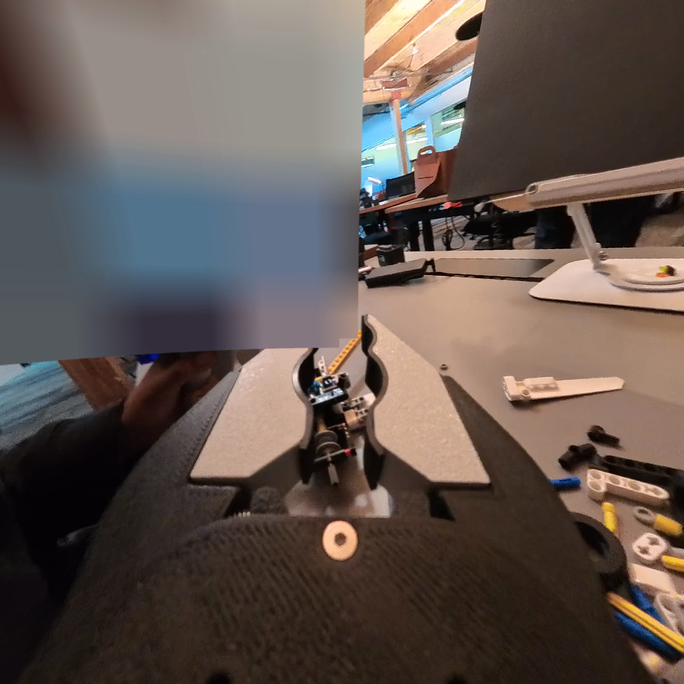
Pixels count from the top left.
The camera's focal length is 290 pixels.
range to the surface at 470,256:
26.5 inches.
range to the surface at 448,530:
2.0 inches.
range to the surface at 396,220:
106.0 inches.
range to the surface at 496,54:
15.0 inches.
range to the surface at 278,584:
1.8 inches.
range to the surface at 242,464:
2.6 inches.
